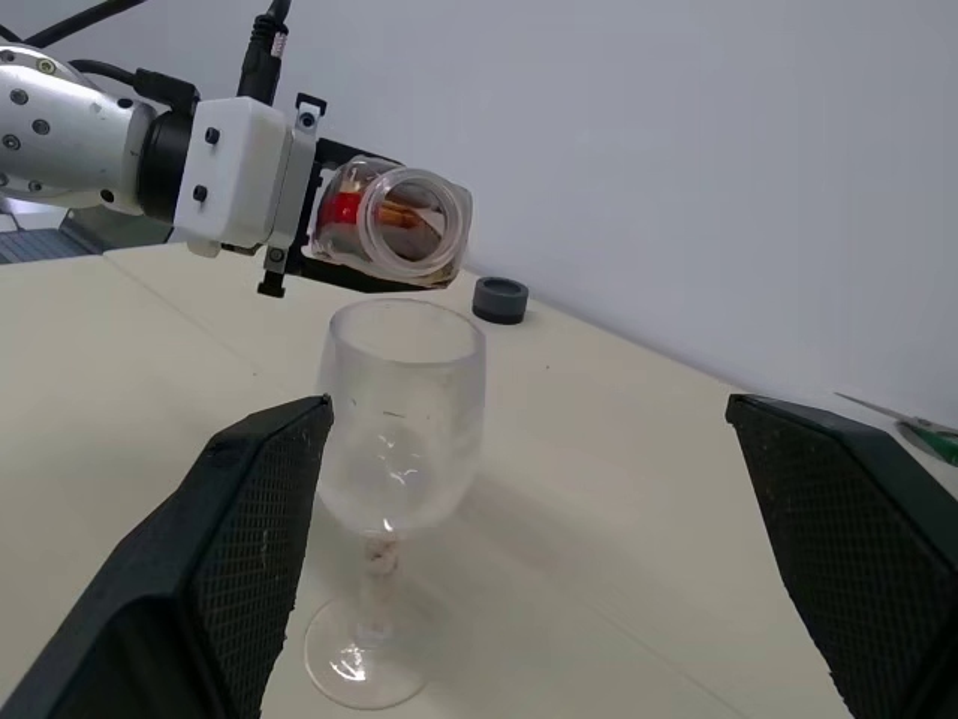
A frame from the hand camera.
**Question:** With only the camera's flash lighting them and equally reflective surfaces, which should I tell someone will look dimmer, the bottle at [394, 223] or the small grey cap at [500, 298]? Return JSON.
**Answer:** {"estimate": "the small grey cap"}

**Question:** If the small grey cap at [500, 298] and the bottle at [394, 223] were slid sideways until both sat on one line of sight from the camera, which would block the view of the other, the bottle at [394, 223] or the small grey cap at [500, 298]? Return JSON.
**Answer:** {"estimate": "the bottle"}

